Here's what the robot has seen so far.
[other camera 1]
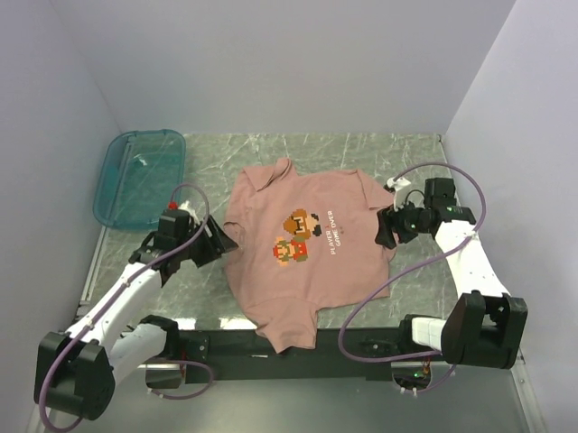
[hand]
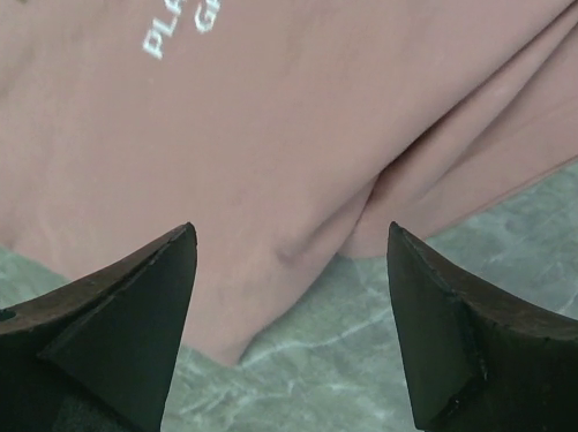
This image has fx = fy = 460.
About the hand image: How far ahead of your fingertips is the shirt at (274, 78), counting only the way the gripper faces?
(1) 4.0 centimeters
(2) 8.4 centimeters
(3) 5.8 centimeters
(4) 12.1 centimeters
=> (4)
